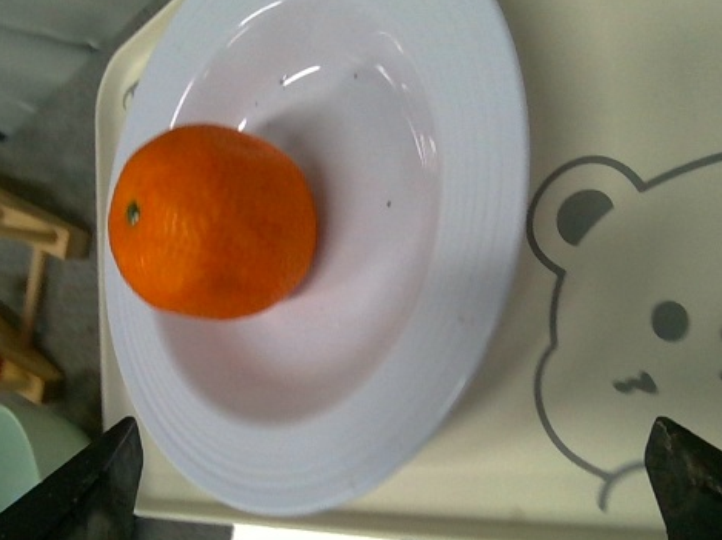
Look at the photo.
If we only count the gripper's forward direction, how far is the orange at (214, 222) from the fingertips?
103 mm

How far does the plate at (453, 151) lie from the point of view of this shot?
177 mm

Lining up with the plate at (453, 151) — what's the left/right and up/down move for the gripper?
right: 27 mm, then up: 17 mm

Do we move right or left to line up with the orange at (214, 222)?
left

